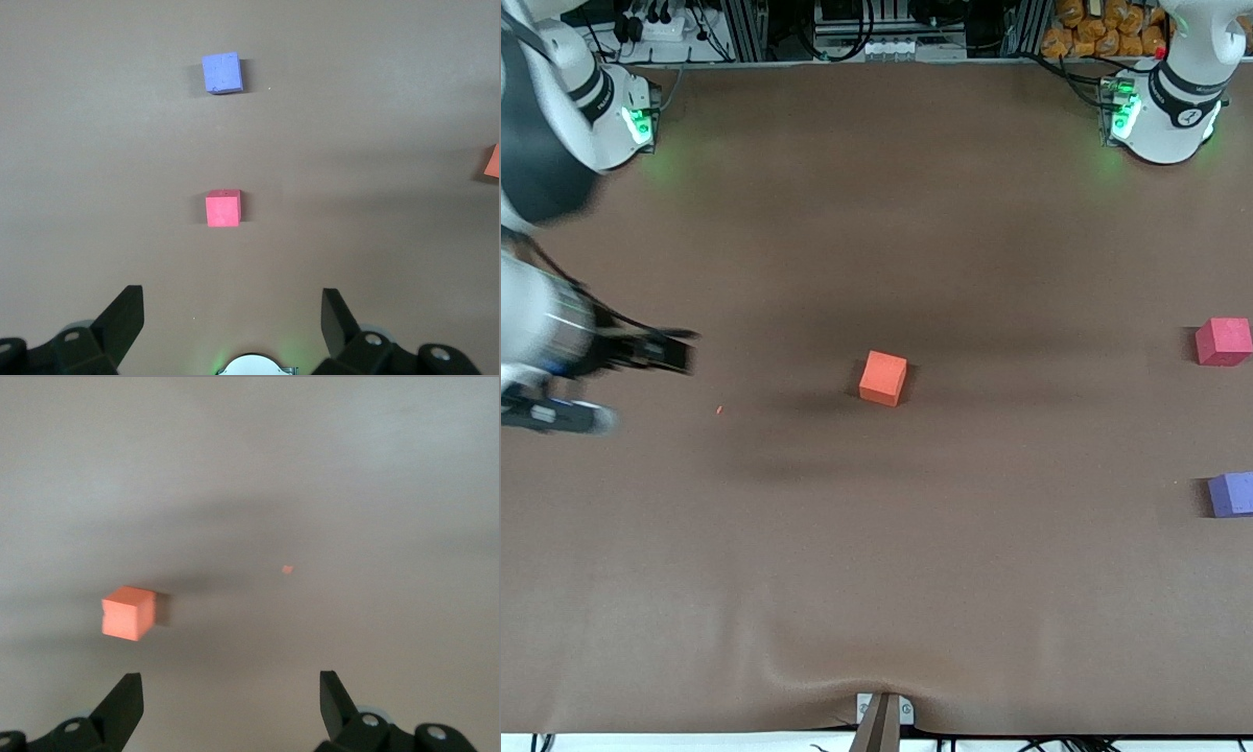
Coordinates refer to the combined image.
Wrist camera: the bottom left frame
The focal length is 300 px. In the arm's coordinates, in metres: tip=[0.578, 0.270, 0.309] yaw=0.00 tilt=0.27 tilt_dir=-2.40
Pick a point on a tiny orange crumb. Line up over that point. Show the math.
Tiny orange crumb: pixel (286, 568)
Where the gripper would land: (283, 544)
Gap right in the image: about 0.006 m
Gap up in the image: about -0.038 m
Image right, in the arm's axes = (cos(yaw), sin(yaw)) = (cos(0.00), sin(0.00)) = (1.000, 0.000)
Image up, in the arm's axes = (-sin(yaw), cos(yaw)) = (0.000, 1.000)
Move = gap right * image right + gap up * image up = 0.006 * (1.000, 0.000) + (-0.038) * (0.000, 1.000) = (0.006, -0.038) m
Target = tip + move = (0.578, 0.270) + (0.006, -0.038) = (0.584, 0.232) m
Length of the move = sqrt(0.006^2 + (-0.038)^2) = 0.038 m
Lined up already (within 0.02 m)? 0.038 >= 0.02, so no
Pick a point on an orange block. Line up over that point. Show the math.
Orange block: pixel (127, 611)
Where the gripper would land: (283, 544)
Gap right in the image: about -0.231 m
Gap up in the image: about -0.095 m
Image right, in the arm's axes = (cos(yaw), sin(yaw)) = (cos(0.00), sin(0.00)) = (1.000, 0.000)
Image up, in the arm's axes = (-sin(yaw), cos(yaw)) = (0.000, 1.000)
Move = gap right * image right + gap up * image up = -0.231 * (1.000, 0.000) + (-0.095) * (0.000, 1.000) = (-0.231, -0.095) m
Target = tip + move = (0.578, 0.270) + (-0.231, -0.095) = (0.347, 0.175) m
Length of the move = sqrt((-0.231)^2 + (-0.095)^2) = 0.250 m
Lined up already (within 0.02 m)? 0.250 >= 0.02, so no
